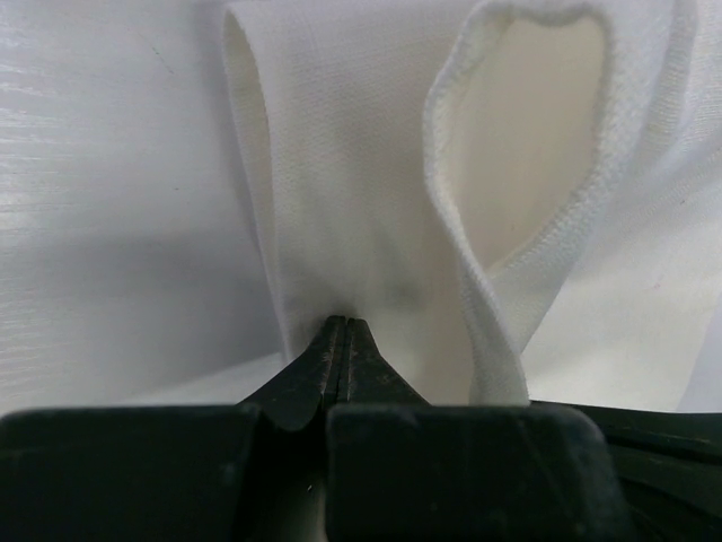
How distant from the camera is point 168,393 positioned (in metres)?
0.134

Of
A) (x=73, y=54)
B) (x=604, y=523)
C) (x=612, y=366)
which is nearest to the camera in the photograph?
(x=604, y=523)

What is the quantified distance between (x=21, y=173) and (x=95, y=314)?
1.50 inches

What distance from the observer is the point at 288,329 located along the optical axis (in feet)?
0.456

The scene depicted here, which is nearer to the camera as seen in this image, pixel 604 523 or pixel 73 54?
pixel 604 523

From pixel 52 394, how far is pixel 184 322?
0.129ft

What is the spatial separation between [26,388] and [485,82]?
0.153 m

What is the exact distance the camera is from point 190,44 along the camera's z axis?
0.314 ft

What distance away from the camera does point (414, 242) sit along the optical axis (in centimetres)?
14.1

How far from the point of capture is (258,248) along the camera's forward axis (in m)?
0.125

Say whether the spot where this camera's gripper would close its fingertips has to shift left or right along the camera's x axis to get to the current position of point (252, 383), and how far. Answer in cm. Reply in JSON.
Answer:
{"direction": "left", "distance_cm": 3.1}

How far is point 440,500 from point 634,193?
0.190 meters

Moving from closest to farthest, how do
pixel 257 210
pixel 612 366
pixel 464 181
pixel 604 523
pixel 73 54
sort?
1. pixel 604 523
2. pixel 73 54
3. pixel 257 210
4. pixel 464 181
5. pixel 612 366

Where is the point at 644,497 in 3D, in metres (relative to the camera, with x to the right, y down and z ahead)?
(0.057, 0.044, 0.088)

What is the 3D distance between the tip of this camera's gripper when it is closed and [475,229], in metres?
0.055

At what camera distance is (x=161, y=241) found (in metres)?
0.113

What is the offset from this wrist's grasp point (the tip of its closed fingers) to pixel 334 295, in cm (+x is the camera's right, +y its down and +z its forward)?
(-0.3, -1.1, -1.2)

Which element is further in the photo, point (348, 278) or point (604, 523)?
point (348, 278)

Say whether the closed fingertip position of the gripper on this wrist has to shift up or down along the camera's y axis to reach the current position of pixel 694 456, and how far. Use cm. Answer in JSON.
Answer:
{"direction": "down", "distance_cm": 2.1}

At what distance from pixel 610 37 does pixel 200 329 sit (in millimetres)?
150

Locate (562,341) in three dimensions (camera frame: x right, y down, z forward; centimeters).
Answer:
(9.6, 3.1, 21.2)

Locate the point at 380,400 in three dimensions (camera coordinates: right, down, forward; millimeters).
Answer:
(3, 22, 79)

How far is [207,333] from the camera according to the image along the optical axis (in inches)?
5.14

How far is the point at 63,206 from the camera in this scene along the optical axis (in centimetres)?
10.0

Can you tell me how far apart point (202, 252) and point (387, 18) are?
0.250ft

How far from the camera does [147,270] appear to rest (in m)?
0.114

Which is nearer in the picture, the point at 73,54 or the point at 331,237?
the point at 73,54
